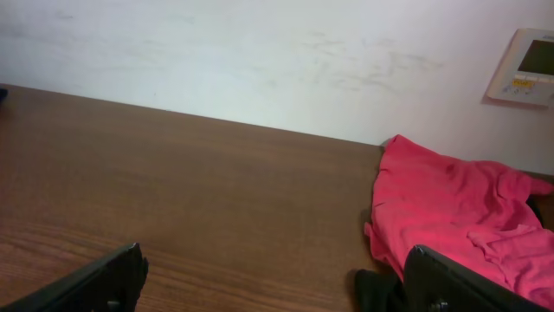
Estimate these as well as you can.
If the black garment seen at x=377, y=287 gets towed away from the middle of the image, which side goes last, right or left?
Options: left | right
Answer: left
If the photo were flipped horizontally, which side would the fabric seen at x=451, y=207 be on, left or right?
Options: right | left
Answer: left
